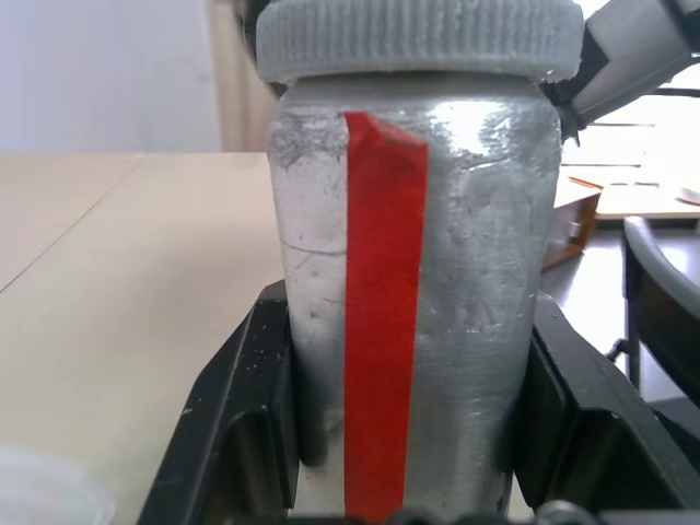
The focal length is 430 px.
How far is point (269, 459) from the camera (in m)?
0.063
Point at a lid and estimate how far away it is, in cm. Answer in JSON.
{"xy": [531, 38], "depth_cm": 5.5}
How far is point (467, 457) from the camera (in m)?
0.067
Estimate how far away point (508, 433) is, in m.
0.069
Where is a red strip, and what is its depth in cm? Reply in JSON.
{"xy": [387, 159], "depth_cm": 5.5}
